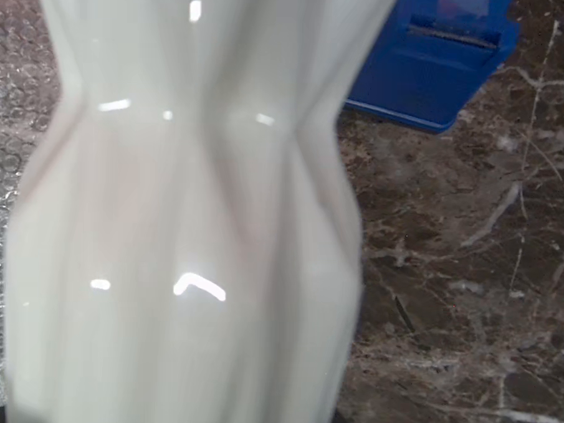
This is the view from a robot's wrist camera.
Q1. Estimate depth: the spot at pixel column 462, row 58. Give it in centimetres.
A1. 19.6 centimetres

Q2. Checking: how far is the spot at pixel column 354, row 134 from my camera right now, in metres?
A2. 0.243 metres

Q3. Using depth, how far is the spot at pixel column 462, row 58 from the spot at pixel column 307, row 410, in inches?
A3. 6.5 inches

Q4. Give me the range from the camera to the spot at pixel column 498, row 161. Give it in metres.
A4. 0.255 metres

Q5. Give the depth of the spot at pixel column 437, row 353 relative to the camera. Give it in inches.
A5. 9.1 inches

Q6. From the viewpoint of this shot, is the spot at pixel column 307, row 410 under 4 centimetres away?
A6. no

